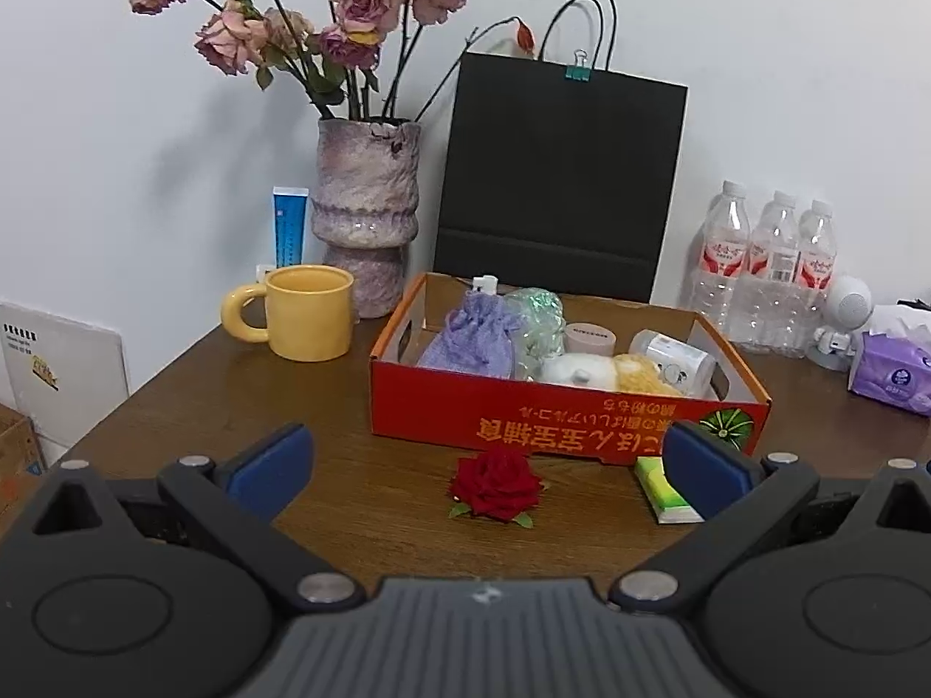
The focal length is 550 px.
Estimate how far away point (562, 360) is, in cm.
47.3
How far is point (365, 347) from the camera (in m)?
0.590
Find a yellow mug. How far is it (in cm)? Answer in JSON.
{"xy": [306, 321], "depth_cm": 52.7}
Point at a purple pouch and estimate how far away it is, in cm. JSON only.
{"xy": [476, 338], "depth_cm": 49.0}
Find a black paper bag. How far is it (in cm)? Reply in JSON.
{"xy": [560, 179], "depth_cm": 58.7}
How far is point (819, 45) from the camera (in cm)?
61.1
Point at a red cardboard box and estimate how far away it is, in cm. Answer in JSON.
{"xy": [552, 430], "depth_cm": 42.0}
